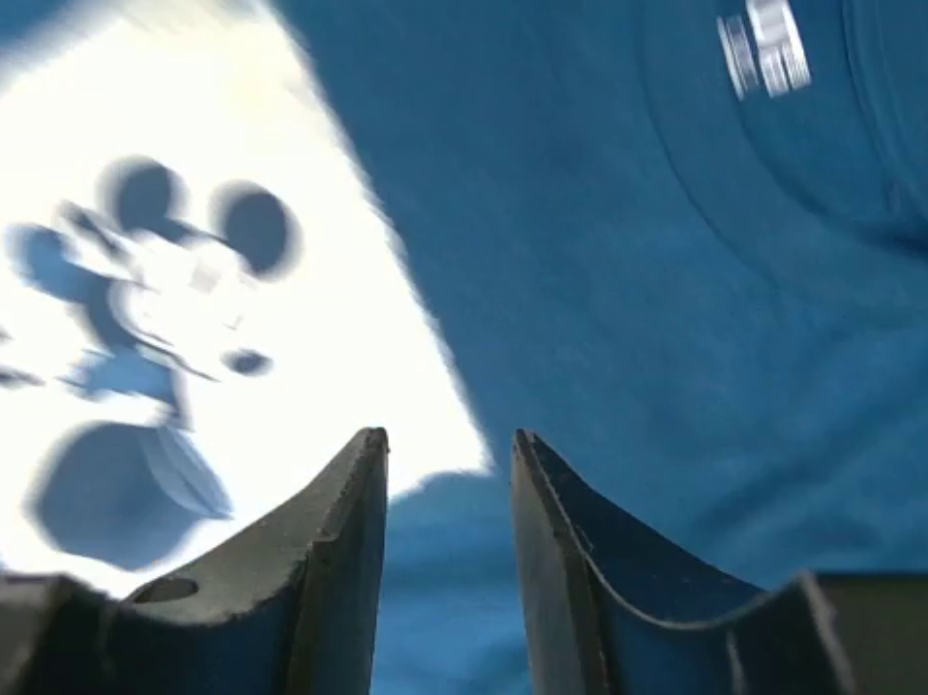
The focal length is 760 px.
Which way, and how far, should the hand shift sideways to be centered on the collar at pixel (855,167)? About 11.8 centimetres right, I think.
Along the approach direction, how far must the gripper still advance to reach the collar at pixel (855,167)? The collar at pixel (855,167) is 9.9 centimetres ahead.
